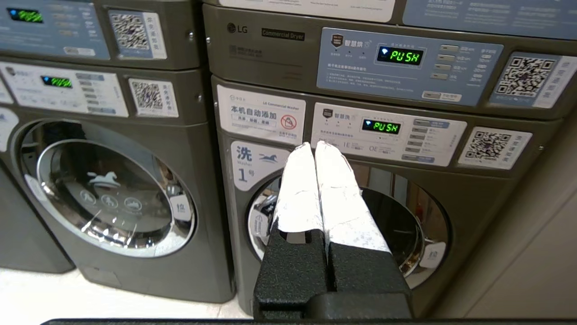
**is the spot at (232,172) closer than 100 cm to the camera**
yep

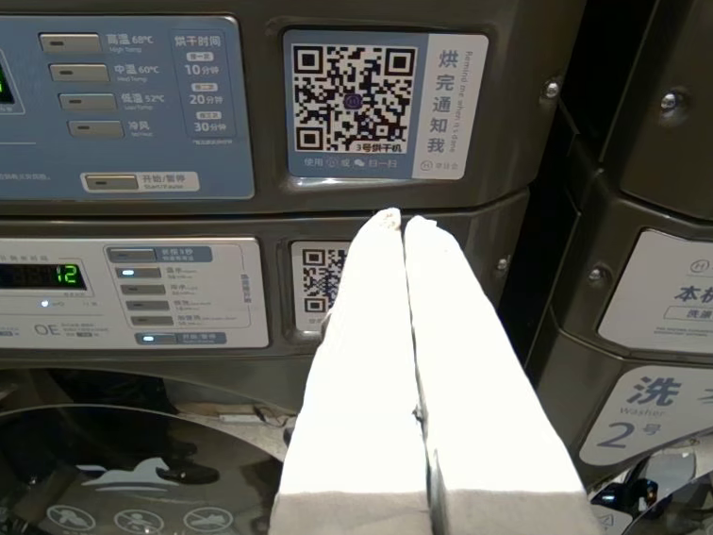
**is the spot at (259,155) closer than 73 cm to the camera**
yep

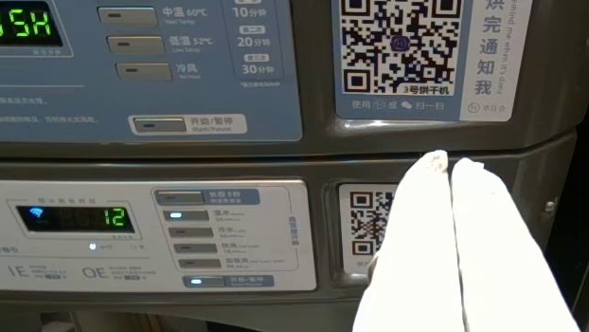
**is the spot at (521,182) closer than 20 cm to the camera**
nope

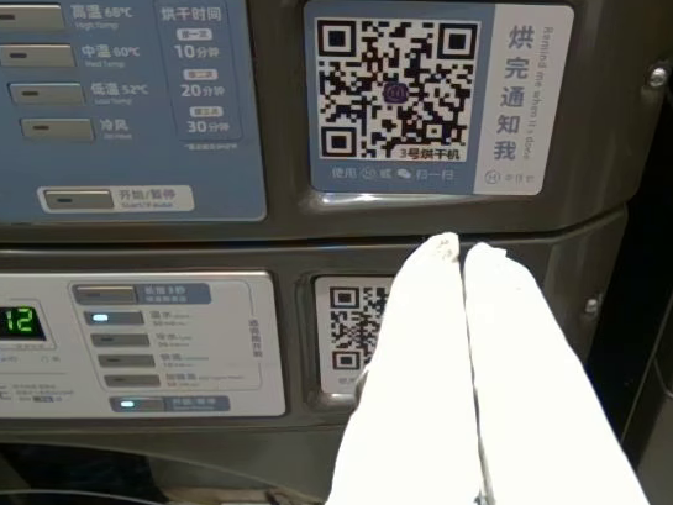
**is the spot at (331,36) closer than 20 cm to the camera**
nope

